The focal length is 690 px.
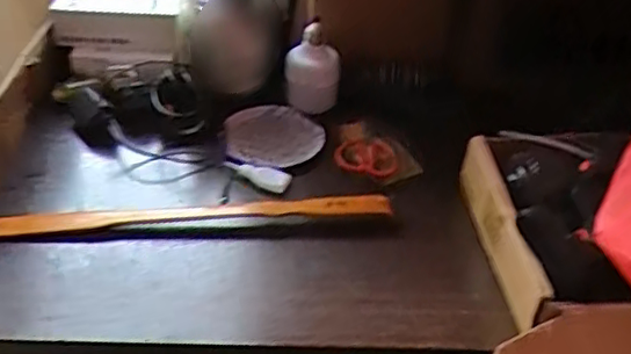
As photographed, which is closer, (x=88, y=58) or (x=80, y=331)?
(x=80, y=331)

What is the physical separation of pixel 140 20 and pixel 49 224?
1.277 ft

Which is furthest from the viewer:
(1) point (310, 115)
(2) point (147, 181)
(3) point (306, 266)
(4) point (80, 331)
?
(1) point (310, 115)

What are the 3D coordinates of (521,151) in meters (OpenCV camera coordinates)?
(0.248, -0.031, 0.829)

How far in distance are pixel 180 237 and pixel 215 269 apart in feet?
0.217

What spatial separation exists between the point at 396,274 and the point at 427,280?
0.035 meters

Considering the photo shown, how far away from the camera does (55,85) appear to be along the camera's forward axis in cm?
97.6

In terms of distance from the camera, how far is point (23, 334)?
688mm

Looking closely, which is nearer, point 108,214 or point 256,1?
point 108,214

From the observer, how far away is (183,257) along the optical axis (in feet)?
2.562

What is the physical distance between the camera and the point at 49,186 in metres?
0.870

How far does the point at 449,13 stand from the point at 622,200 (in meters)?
0.399

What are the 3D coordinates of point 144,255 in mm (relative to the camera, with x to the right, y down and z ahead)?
(-194, 89, 778)

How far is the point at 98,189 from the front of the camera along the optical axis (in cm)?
89.0

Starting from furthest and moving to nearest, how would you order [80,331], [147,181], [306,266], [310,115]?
[310,115]
[147,181]
[306,266]
[80,331]

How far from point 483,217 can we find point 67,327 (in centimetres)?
47.1

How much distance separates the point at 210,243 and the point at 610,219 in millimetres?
438

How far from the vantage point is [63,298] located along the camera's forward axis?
72.2 cm

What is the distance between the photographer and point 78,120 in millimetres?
896

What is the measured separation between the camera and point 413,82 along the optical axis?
3.228 ft

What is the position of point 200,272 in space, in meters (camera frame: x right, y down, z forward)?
(-0.129, 0.106, 0.764)

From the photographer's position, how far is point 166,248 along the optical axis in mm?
786

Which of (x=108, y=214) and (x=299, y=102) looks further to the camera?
(x=299, y=102)
